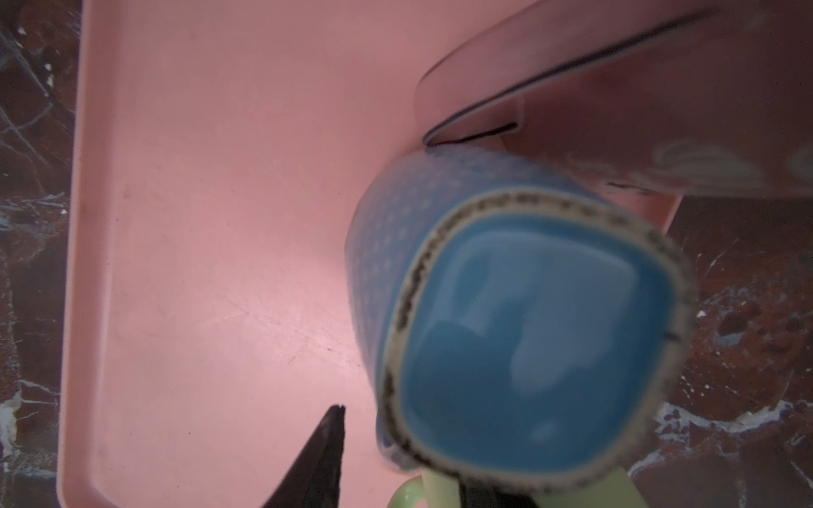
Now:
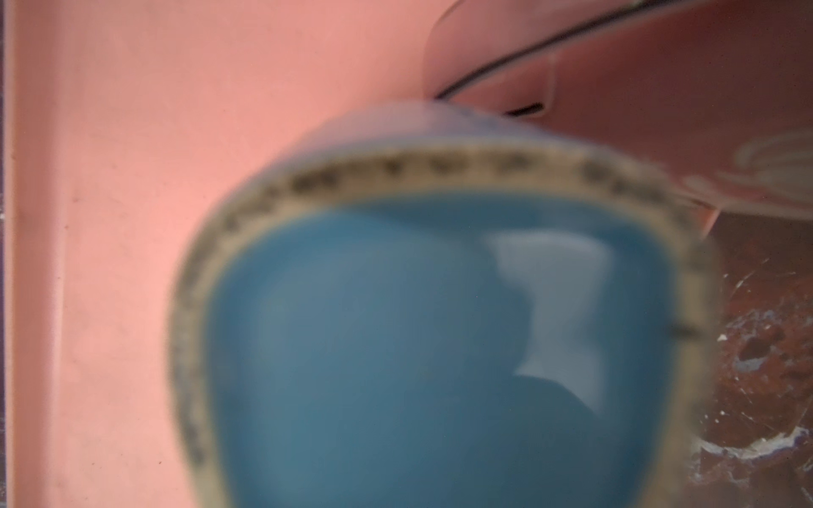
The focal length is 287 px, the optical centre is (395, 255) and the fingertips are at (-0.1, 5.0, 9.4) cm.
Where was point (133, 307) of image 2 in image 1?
[170, 290]
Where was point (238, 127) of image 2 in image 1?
[263, 132]
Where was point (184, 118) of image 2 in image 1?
[218, 125]
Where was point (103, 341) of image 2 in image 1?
[143, 320]
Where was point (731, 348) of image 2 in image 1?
[710, 323]
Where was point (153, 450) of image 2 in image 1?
[184, 421]
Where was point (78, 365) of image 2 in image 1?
[121, 341]
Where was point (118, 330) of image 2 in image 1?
[157, 310]
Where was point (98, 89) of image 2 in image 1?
[148, 102]
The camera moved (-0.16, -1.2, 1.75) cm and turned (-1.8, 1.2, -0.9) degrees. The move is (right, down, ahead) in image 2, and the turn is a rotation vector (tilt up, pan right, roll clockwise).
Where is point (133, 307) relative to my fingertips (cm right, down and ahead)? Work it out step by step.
In image 1: (170, 290)
Lens distortion: small
With the camera's turn undone = (170, 290) rotated by (1.8, -1.2, 0.9) degrees = (160, 278)
Parallax in y = 278 − 307 = -29 px
Pixels from centre = 278 − 255 = 23 px
Depth = (focal length × move down − pixels from centre × move ahead) / parallax = (287 × (-1.2) − 23 × 1.75) / (-29) = (-344.4 − 40.25) / (-29) = -384.65 / (-29) = 13.3 cm
Right of the camera ≈ -12.2 cm
Down from the camera ≈ 2.2 cm
From the fingertips = (right, down, depth) − fingertips = (-12.2, 2.2, 13.3) − (-0.1, 5.0, 9.4) = (-12.1, -2.8, 3.9) cm
Between the fingers? no
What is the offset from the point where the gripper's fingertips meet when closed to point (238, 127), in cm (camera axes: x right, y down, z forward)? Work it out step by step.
In image 1: (263, 132)
Lens distortion: small
With the camera's turn undone = (263, 132) rotated by (1.8, -1.2, 0.9) degrees = (256, 118)
Parallax in x = 256 − 238 = 18 px
Pixels from centre = 256 − 395 = -139 px
Depth = (focal length × move right − pixels from centre × move ahead) / parallax = (287 × (-0.16) − (-139) × 1.75) / 18 = (-45.92 − (-243.25)) / 18 = 197.33 / 18 = 11.0 cm
Right of the camera ≈ -6.1 cm
Down from the camera ≈ -4.6 cm
From the fingertips = (right, down, depth) − fingertips = (-6.1, -4.6, 11.0) − (-0.1, 5.0, 9.4) = (-6.0, -9.6, 1.6) cm
Between the fingers? no
